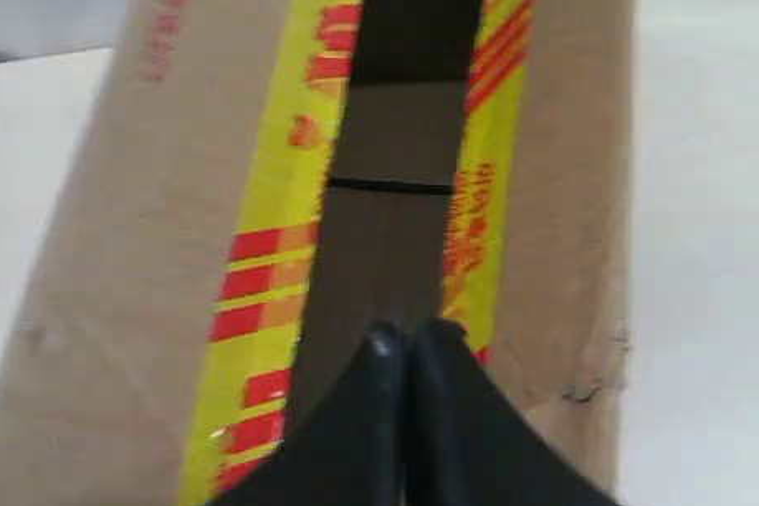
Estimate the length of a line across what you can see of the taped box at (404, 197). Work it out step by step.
Physical span ≈ 17.9 cm
Endpoints: (63, 191), (627, 202)
Apparent span = √((627 - 63)² + (202 - 191)²) = 564 px
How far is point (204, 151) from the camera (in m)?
0.293
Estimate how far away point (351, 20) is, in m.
0.352
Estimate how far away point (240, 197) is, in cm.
29.4
